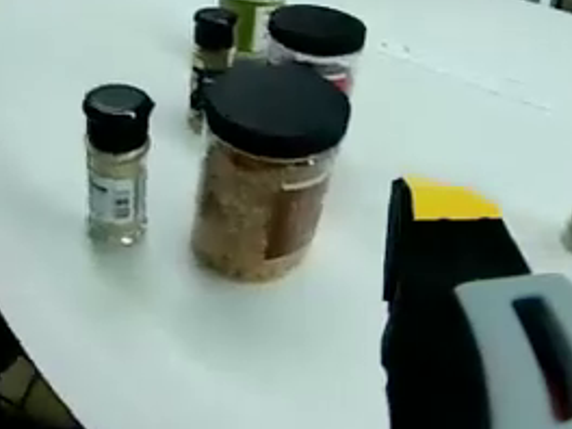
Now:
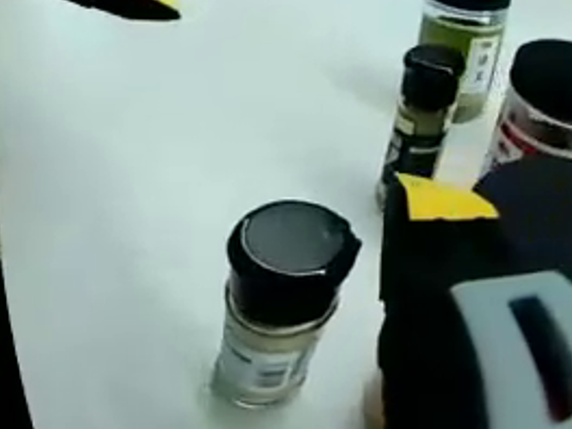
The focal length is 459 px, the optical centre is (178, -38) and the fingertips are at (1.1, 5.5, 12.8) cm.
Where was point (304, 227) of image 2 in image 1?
[124, 92]
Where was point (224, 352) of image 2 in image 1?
[91, 199]
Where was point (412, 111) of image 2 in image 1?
[203, 53]
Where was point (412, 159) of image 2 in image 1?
[207, 86]
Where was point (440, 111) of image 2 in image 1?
[224, 51]
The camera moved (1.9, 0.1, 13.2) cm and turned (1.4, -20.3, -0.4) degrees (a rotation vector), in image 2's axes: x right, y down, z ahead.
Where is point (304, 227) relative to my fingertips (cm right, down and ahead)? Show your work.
Match in image 1: (124, 92)
Lens distortion: too large to triangulate
Depth ≈ 12.2 cm
Right of the camera ≈ 3.9 cm
Down from the camera ≈ 8.3 cm
From the fingertips = (right, down, depth) - fingertips = (3.9, 8.3, 12.2) - (1.1, 5.5, 12.8) = (2.8, 2.8, -0.6) cm
If I closed now, would that point be between the fingertips? no
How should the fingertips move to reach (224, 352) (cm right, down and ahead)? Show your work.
Match in image 1: (91, 199)
Lens distortion: too large to triangulate
Depth ≈ 13.3 cm
Right of the camera ≈ 1.8 cm
Down from the camera ≈ 15.6 cm
From the fingertips = (right, down, depth) - fingertips = (1.8, 15.6, 13.3) - (1.1, 5.5, 12.8) = (0.7, 10.1, 0.5) cm
If I closed now, would that point be between the fingertips? no
